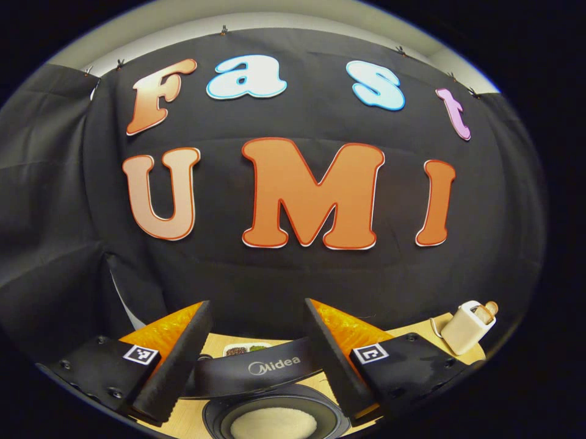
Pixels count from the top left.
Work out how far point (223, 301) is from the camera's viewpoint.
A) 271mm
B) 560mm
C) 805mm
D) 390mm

B) 560mm

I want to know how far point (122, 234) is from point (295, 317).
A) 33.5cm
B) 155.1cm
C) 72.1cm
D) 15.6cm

C) 72.1cm

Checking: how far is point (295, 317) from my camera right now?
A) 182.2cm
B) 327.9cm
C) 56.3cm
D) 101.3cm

C) 56.3cm

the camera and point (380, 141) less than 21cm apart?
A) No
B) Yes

A) No

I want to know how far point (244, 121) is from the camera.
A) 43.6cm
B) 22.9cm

A) 43.6cm

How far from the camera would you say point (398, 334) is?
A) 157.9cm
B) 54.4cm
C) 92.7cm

B) 54.4cm

